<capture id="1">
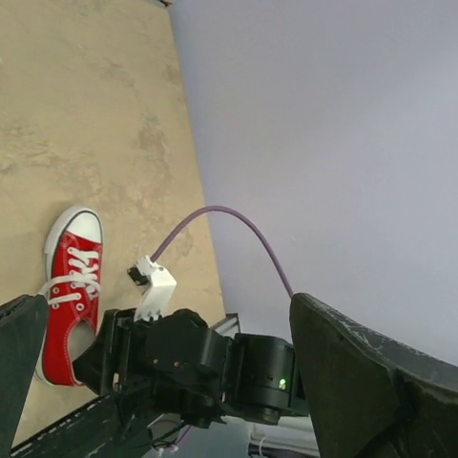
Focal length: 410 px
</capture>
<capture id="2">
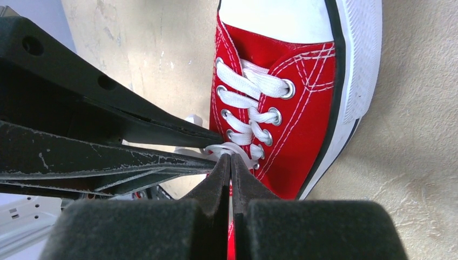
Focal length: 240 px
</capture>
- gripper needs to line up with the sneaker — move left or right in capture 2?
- Right
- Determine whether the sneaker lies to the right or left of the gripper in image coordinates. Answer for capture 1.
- Left
